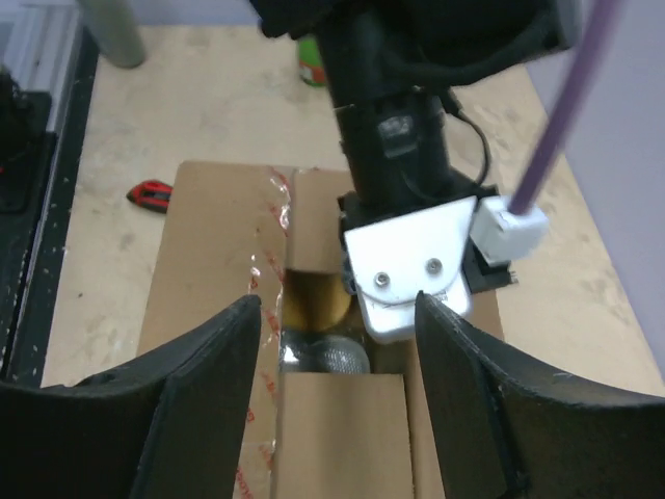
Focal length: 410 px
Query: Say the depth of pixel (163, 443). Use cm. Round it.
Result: 6 centimetres
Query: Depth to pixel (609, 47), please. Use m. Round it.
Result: 0.53 metres
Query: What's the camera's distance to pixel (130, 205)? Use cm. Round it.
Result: 52 centimetres
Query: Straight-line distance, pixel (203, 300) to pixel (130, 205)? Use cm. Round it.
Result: 31 centimetres
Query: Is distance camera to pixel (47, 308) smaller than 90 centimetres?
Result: Yes
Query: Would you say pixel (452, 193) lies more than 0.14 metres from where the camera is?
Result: Yes
